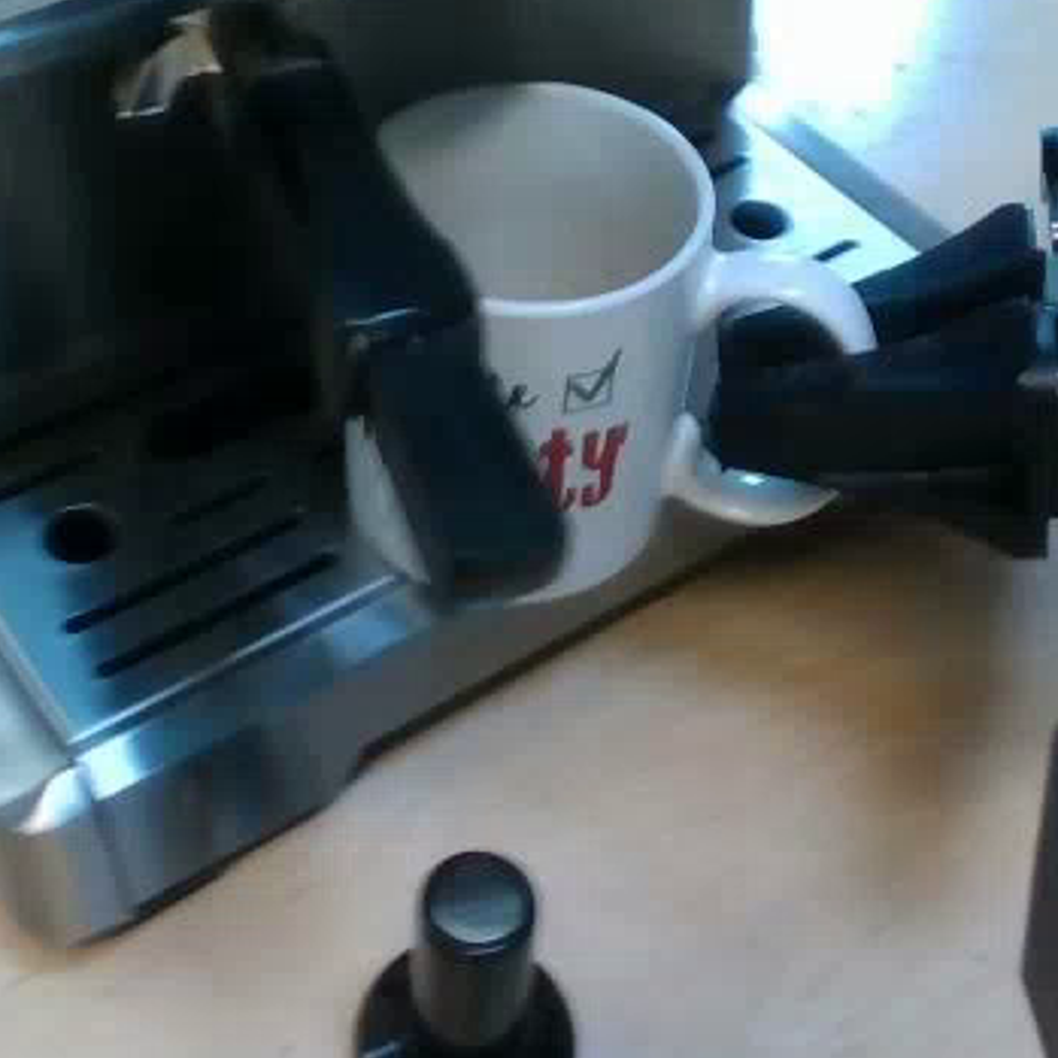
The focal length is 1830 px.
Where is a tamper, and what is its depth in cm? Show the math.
Position in the image: (468, 1023)
Edge pixels: (368, 997), (562, 997)
Apparent size = 562 - 368 = 194 px
True size ≈ 4.4 cm
Depth = focal length · true size / apparent size = 1830 · 4.4 / 194 = 41.5 cm
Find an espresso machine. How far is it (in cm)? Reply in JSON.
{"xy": [13, 22], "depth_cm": 28.2}
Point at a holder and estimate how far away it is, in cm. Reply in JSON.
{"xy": [392, 371], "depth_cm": 29.0}
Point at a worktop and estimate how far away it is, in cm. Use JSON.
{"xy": [832, 810], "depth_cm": 46.5}
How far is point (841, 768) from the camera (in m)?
0.47
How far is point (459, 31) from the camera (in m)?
0.50
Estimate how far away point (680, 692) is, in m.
0.49
